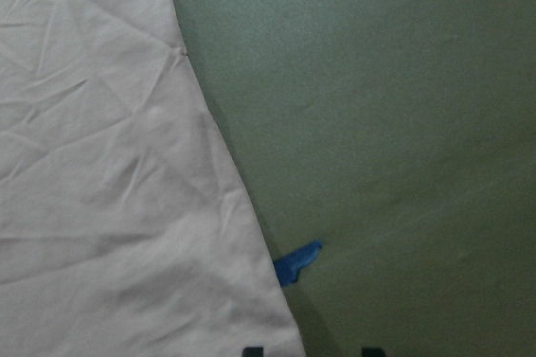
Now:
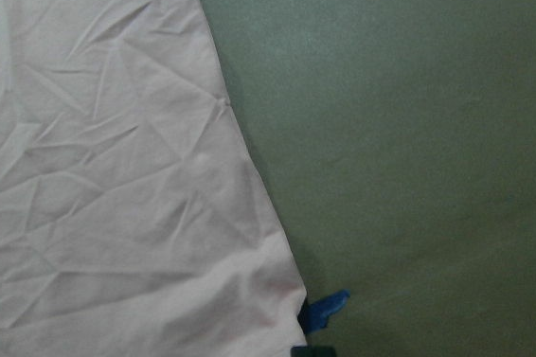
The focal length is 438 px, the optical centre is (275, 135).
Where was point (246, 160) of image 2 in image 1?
[203, 111]
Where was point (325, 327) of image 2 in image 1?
[296, 281]
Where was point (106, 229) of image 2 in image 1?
[51, 191]
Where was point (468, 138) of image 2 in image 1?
[447, 77]
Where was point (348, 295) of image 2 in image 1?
[320, 246]
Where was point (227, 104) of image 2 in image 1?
[183, 53]
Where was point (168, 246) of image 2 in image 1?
[120, 206]
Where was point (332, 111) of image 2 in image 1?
[300, 55]
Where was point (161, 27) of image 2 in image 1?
out of view
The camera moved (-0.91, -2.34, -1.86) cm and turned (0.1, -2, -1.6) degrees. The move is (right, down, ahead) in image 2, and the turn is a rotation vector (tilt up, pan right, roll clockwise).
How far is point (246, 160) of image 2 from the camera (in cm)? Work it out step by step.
Same point in image 1: (203, 111)
Lens distortion: small
Corrected for the turn = (203, 111) rotated by (-0.1, 2, 1.6) degrees = (219, 110)
Parallax in y = 110 − 160 = -50 px
Pixels from centre = 110 − 135 = -25 px
Depth = (focal length × move down − pixels from centre × move ahead) / parallax = (438 × (-2.34) − (-25) × (-1.86)) / (-50) = (-1024.92 − 46.5) / (-50) = -1071.42 / (-50) = 21.4 cm
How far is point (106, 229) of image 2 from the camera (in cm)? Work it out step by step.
Same point in image 1: (51, 191)
Lens distortion: small
Corrected for the turn = (51, 191) rotated by (-0.1, 2, 1.6) degrees = (68, 185)
Parallax in y = 185 − 229 = -44 px
Pixels from centre = 185 − 135 = 50 px
Depth = (focal length × move down − pixels from centre × move ahead) / parallax = (438 × (-2.34) − 50 × (-1.86)) / (-44) = (-1024.92 − (-93)) / (-44) = -931.92 / (-44) = 21.2 cm
